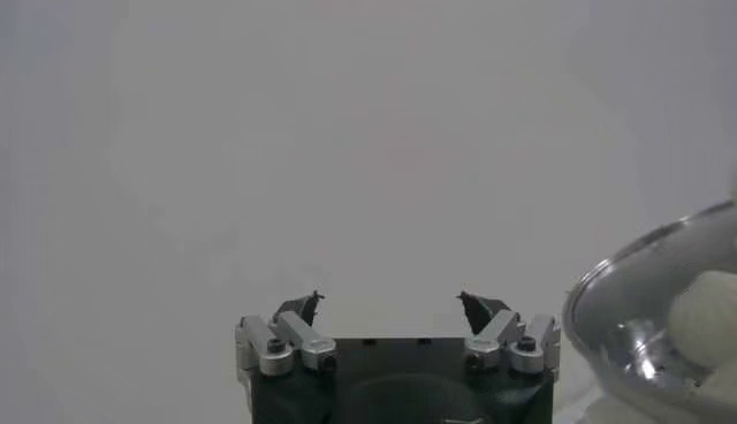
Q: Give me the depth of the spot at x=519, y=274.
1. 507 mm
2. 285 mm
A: 1
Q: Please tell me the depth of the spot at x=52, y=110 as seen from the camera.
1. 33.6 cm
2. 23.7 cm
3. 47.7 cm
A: 3
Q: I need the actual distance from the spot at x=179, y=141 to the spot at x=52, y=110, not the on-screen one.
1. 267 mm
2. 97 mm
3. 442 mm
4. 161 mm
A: 4
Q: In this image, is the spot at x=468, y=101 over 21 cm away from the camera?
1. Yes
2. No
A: 1
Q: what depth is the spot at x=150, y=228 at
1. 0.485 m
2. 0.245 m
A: 1
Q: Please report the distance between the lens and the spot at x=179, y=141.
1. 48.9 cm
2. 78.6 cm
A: 1
